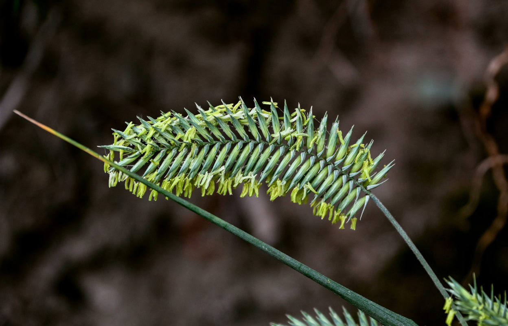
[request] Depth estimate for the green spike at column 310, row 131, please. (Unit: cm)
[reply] ~9.0cm.
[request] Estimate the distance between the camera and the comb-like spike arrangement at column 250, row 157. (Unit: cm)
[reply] ~9.1cm.
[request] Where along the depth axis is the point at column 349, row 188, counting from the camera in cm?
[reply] ~9.1cm.
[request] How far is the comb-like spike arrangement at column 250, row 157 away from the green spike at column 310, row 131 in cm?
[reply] ~1.2cm.
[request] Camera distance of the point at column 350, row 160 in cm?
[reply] ~9.1cm.
